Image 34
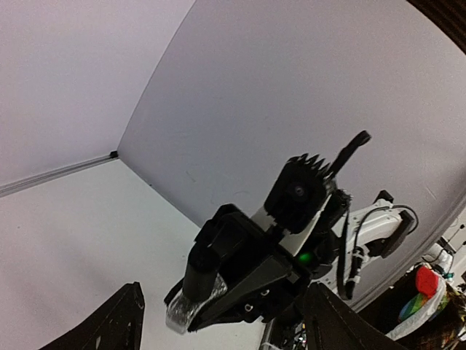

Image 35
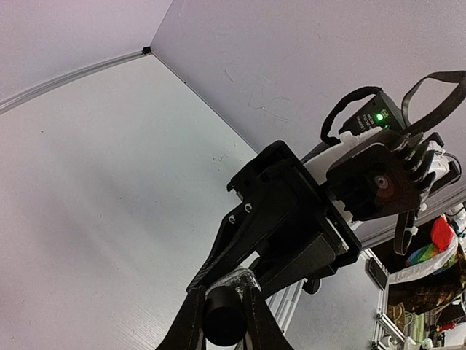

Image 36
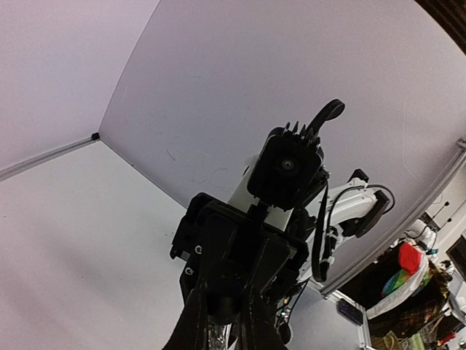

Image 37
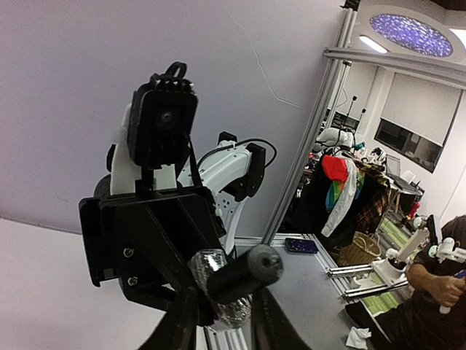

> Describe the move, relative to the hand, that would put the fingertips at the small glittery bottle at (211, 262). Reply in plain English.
0.008 meters to the left, 0.001 meters up and 0.018 meters forward in the hand's frame.
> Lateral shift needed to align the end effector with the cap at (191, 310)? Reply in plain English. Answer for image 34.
Maybe 0.020 meters to the left.
